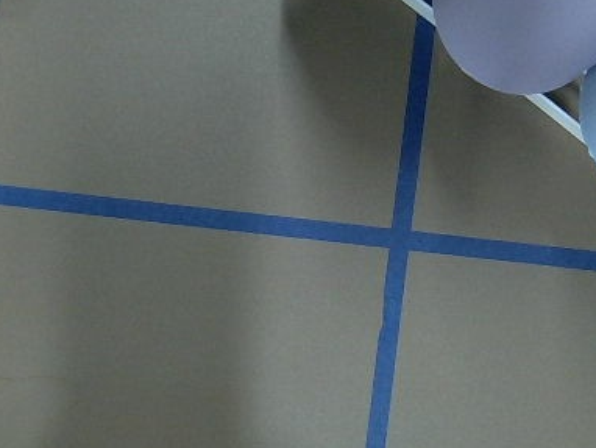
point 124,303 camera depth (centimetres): 36.8
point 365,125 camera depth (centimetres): 36.5
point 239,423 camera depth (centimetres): 36.4
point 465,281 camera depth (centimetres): 36.1
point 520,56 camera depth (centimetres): 27.4
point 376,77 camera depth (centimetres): 36.6
